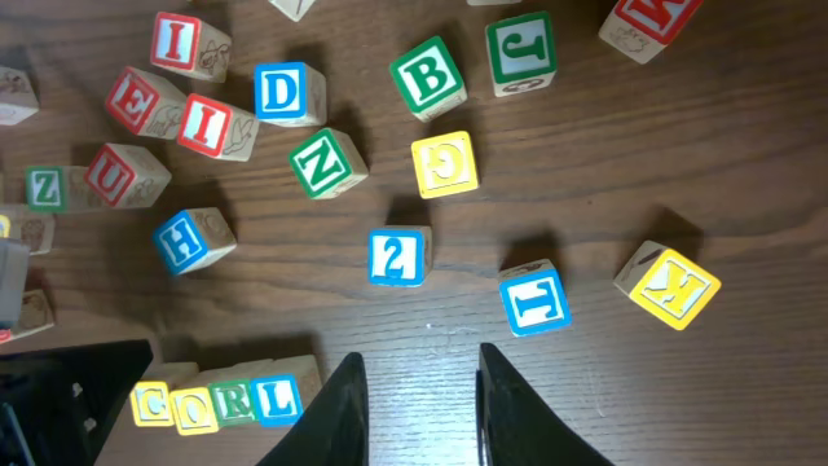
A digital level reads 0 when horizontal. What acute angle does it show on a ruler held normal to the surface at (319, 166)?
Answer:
~89°
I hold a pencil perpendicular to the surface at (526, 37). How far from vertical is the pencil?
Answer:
~1°
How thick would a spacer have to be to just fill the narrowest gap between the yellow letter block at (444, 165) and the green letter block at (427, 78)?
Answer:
~1.1 cm
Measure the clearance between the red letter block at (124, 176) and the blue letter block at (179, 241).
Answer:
~2.7 cm
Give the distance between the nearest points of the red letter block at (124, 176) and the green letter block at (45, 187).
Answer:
~1.9 cm
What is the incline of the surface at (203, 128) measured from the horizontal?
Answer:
~1°
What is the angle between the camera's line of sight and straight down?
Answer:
~12°
